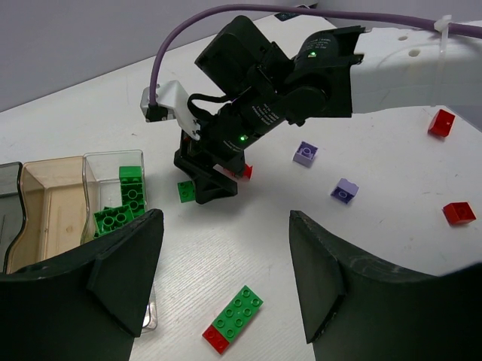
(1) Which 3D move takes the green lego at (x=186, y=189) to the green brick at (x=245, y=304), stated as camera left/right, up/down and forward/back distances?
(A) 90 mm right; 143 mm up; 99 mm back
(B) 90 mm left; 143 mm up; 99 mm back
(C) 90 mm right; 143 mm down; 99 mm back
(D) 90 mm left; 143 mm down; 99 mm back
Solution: C
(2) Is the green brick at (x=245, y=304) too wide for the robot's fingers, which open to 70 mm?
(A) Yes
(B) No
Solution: B
